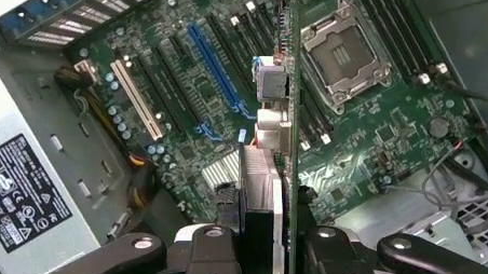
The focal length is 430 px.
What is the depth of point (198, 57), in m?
0.42
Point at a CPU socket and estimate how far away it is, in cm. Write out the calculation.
Location: (342, 57)
Edges: (322, 19), (361, 91)
Span in the image = sqrt((361 - 322)^2 + (91 - 19)^2) = 82 px
Physical span: about 8.2 cm
Distance from the camera = focal length * physical span / span in the image = 430 * 8.2 / 82 = 43.0 cm
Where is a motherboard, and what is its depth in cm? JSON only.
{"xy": [170, 65], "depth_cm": 41.8}
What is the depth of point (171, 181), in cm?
41.9
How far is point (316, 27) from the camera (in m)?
0.42
